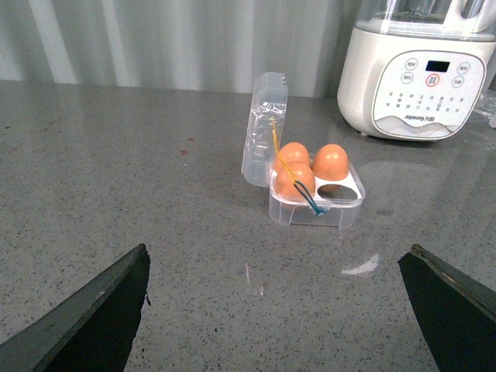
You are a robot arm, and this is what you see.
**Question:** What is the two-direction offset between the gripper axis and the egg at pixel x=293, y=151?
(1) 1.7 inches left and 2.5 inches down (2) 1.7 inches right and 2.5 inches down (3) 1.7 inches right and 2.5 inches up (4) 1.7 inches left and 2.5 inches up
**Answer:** 2

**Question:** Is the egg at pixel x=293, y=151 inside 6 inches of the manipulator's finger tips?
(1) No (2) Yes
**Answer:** 1

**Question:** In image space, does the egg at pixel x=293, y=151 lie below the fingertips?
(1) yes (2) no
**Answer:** 2

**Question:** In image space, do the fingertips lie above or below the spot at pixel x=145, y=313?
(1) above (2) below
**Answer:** 1

